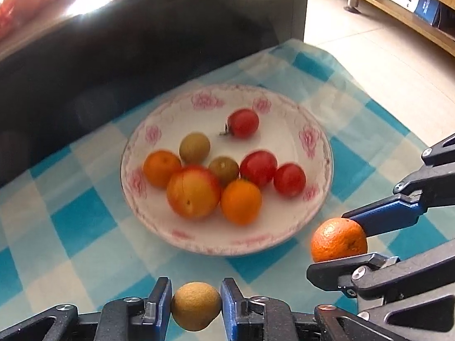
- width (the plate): 17 cm.
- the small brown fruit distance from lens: 13 cm.
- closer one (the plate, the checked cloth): The plate.
